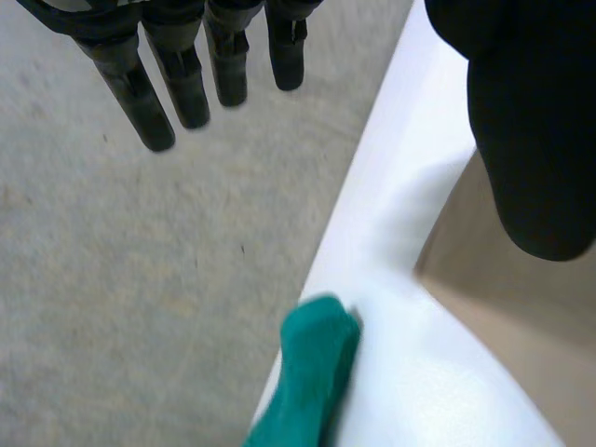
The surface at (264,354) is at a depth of 51.8cm.
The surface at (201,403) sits 50.9cm from the camera.
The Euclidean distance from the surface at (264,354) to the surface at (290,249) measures 15.4cm.
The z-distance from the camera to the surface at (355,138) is 52.0cm.
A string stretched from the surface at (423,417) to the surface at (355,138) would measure 41.3cm.
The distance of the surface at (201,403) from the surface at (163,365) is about 7.7cm.
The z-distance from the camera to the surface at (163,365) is 49.8cm.
